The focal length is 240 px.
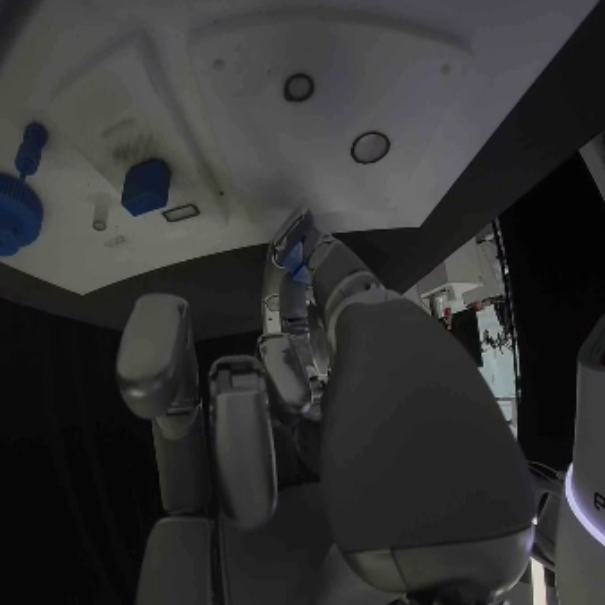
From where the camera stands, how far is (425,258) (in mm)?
303

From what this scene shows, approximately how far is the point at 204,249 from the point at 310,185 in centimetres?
11.4

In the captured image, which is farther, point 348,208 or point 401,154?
point 348,208

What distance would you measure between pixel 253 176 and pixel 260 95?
0.046 m

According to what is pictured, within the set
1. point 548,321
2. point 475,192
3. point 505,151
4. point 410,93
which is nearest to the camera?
point 410,93

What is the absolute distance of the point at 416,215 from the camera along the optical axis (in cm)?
19.7

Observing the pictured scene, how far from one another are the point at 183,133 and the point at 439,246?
0.935 ft

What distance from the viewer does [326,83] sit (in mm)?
85

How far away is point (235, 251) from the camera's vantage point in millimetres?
224

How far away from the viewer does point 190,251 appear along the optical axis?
20.6 cm

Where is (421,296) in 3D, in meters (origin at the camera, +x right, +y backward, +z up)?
(0.767, -1.417, 0.045)

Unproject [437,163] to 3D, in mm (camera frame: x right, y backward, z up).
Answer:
(86, -133, 77)

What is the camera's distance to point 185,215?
14.9cm

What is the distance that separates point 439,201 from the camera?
18.0cm

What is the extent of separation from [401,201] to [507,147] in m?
0.088

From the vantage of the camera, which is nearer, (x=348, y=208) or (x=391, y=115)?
(x=391, y=115)

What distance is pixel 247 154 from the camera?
0.117 m

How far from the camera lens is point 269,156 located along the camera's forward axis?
120 millimetres

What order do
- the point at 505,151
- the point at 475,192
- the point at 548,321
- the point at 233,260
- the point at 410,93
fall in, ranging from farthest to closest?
the point at 548,321 > the point at 233,260 > the point at 475,192 > the point at 505,151 > the point at 410,93

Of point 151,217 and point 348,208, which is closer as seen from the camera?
point 151,217

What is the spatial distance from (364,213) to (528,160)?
0.463ft

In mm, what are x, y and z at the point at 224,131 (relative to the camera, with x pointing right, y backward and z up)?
(-38, -102, 65)
